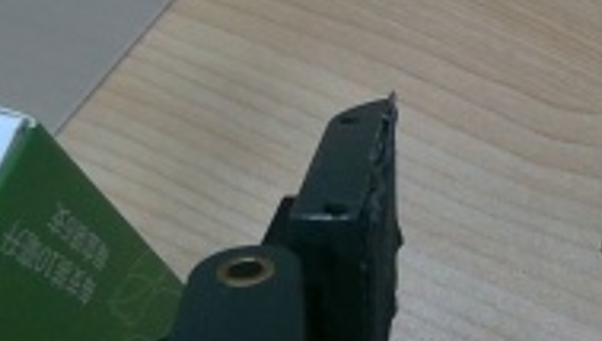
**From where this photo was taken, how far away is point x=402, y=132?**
18.5 cm

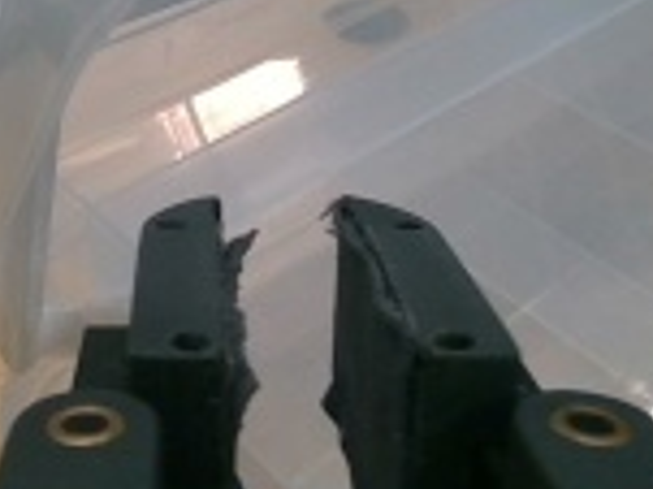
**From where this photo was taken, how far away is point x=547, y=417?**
7.5 cm

